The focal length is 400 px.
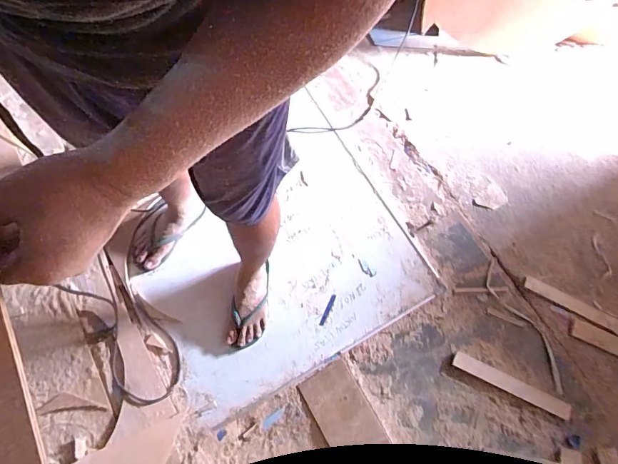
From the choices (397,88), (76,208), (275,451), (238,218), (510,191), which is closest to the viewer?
(76,208)

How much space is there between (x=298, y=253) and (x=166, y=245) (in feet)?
1.21

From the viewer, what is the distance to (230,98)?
267mm

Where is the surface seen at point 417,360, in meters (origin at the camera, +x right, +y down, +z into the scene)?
(0.284, 0.339, 1.046)

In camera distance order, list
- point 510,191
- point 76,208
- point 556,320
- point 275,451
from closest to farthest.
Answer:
point 76,208, point 275,451, point 556,320, point 510,191

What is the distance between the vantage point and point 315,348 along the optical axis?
1042 millimetres

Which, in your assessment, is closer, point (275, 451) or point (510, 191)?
point (275, 451)

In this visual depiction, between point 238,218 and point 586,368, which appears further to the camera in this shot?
point 586,368

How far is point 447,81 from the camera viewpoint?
1.52 meters

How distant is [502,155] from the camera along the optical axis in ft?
4.48

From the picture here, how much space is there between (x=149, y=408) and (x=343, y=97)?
111.5 centimetres

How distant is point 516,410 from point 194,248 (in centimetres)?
94.4

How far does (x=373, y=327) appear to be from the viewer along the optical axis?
3.537 feet

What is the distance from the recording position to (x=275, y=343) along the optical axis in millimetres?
1045

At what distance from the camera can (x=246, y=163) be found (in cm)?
54.5

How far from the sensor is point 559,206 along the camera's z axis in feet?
4.14

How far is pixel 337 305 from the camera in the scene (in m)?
1.09

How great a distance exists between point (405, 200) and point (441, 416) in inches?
24.18

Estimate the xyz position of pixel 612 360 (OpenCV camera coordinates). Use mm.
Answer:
(782, 330, 1024)

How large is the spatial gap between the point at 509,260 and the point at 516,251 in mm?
33

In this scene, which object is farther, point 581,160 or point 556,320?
point 581,160

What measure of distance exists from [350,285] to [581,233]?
74.6cm

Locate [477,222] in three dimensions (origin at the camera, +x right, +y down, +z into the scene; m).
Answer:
(0.520, -0.030, 1.232)
